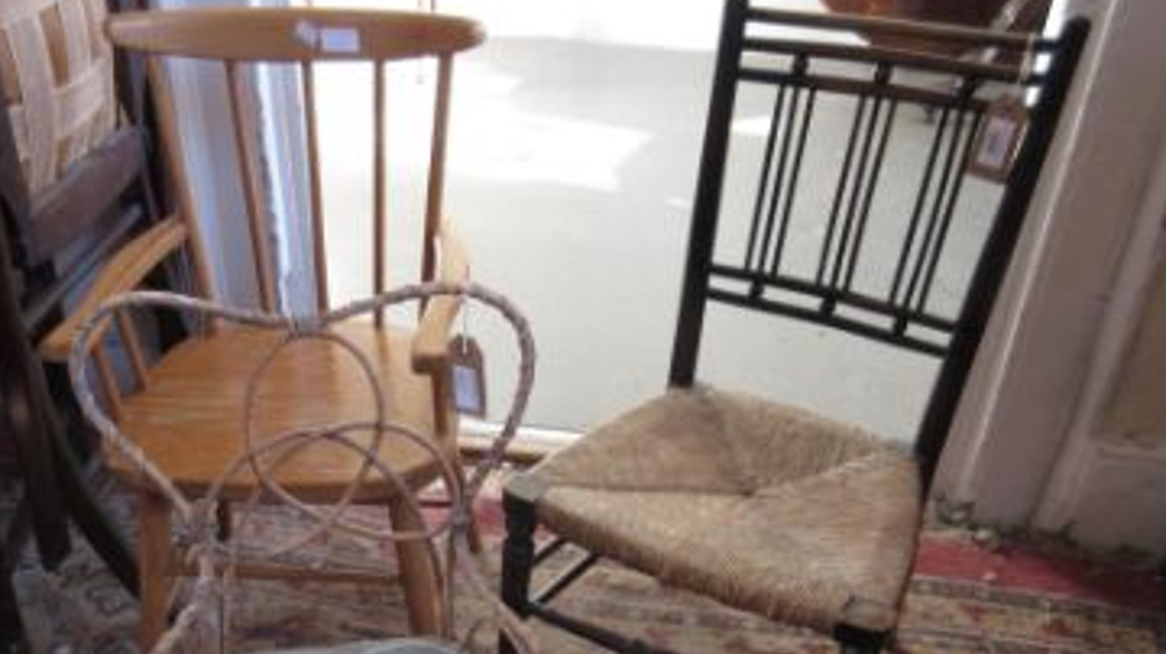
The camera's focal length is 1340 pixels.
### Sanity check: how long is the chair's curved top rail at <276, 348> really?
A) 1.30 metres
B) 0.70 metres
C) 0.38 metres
C)

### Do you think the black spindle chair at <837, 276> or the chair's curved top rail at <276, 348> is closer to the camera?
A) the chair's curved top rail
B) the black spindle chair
A)

